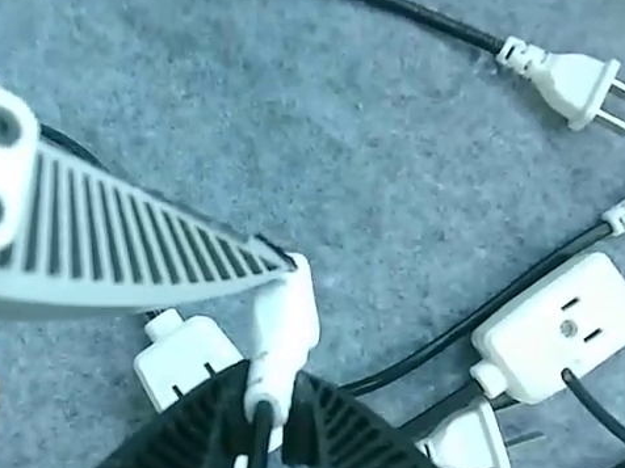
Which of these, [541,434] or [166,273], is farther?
[541,434]

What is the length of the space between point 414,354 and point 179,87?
0.407ft

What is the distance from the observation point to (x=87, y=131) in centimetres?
21.0

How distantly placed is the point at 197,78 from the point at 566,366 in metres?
0.156

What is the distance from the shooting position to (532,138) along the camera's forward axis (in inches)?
8.31

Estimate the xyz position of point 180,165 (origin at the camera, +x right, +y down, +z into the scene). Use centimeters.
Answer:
(-4.6, -2.4, 20.9)

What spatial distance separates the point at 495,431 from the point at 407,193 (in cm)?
8.4

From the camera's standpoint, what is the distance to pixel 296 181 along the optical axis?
0.683 ft

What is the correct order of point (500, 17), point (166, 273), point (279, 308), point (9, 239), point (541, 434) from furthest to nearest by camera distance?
point (500, 17) > point (541, 434) > point (279, 308) > point (166, 273) > point (9, 239)

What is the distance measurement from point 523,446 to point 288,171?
123mm

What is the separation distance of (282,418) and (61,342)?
0.117 metres

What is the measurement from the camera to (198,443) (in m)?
0.097

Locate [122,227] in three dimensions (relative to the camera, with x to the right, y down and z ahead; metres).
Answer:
(-0.031, -0.001, 0.097)

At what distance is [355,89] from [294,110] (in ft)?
0.075

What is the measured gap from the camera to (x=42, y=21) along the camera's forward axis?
0.216m

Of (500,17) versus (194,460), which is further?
(500,17)

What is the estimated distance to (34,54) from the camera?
0.703 feet

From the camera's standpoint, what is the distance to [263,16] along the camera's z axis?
0.217 meters

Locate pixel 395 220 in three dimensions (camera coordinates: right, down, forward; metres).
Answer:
(0.029, -0.005, 0.206)

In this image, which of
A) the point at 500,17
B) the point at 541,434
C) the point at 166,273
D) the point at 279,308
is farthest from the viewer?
the point at 500,17

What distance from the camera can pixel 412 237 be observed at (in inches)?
8.10

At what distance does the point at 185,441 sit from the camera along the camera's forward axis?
98mm

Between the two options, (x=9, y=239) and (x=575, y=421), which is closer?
(x=9, y=239)
